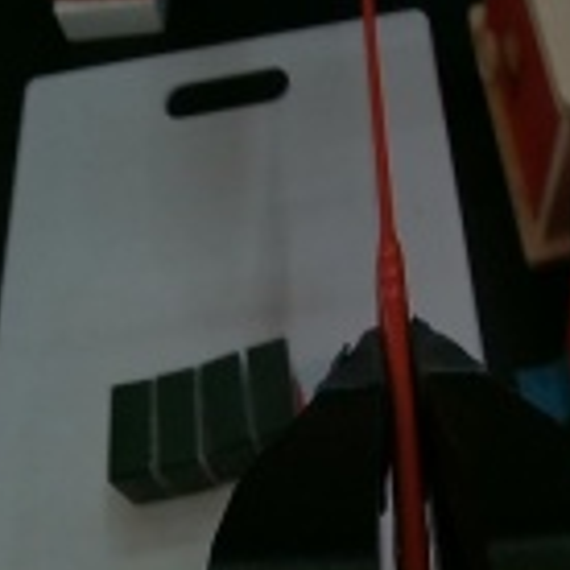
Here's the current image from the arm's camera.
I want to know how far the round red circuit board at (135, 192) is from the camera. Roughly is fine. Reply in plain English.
There isn't a round red circuit board in this view.
